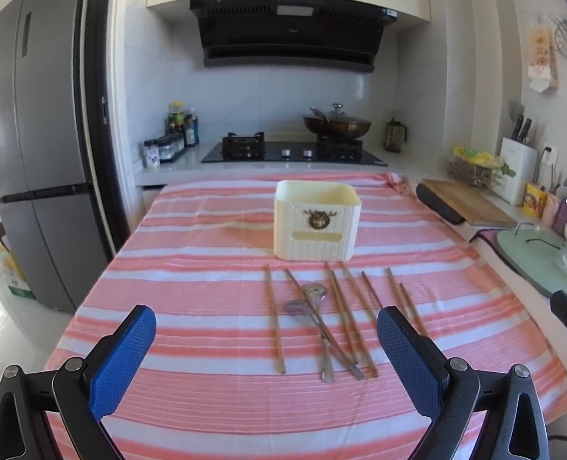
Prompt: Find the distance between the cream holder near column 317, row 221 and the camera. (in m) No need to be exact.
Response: About 0.47 m.

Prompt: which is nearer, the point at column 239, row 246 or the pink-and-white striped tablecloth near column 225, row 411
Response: It looks like the pink-and-white striped tablecloth near column 225, row 411 is nearer.

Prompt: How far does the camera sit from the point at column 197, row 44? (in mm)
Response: It's roughly 1096 mm from the lens.

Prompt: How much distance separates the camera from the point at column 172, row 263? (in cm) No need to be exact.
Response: About 48 cm from the camera.

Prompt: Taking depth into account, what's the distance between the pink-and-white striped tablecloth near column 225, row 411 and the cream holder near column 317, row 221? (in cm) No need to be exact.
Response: Roughly 34 cm.

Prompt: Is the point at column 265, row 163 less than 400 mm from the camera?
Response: no

